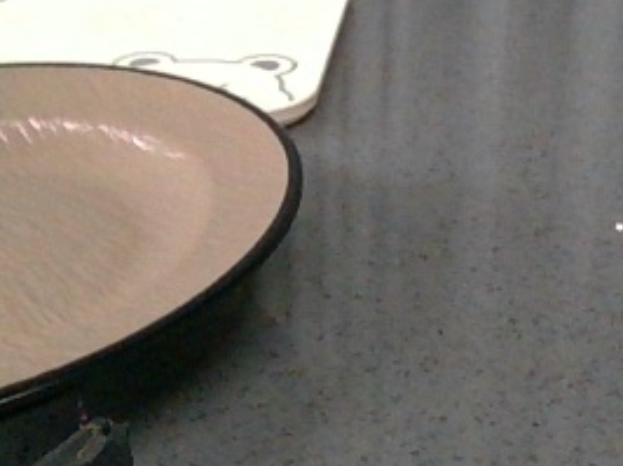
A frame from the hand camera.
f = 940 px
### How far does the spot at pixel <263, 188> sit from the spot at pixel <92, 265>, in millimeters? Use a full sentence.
The straight-line distance between the spot at pixel <92, 265> and the spot at pixel <263, 188> is 66 millimeters.

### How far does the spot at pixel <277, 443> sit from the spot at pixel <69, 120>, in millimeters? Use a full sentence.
The straight-line distance between the spot at pixel <69, 120> and the spot at pixel <277, 443> is 177 millimeters.

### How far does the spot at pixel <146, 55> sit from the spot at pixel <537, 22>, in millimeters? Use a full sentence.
The straight-line distance between the spot at pixel <537, 22> and the spot at pixel <146, 55> is 251 millimeters.

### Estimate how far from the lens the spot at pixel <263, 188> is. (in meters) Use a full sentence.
From where the picture was taken, the spot at pixel <263, 188> is about 0.301 meters away.

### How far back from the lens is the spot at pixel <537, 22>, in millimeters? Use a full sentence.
The camera is separated from the spot at pixel <537, 22> by 603 millimeters.

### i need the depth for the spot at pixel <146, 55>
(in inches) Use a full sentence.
Looking through the camera, the spot at pixel <146, 55> is about 21.7 inches away.

